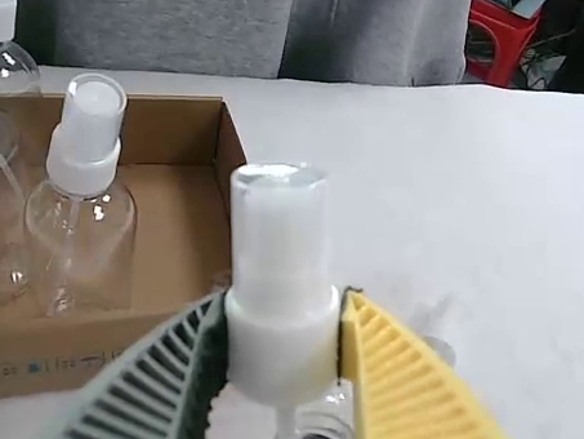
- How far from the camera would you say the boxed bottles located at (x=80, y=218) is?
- Approx. 21.5 cm
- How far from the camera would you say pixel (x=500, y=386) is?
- Approx. 31.5 cm
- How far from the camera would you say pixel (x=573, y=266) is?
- Approx. 39.3 cm
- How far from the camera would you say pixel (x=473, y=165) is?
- Approx. 44.9 cm
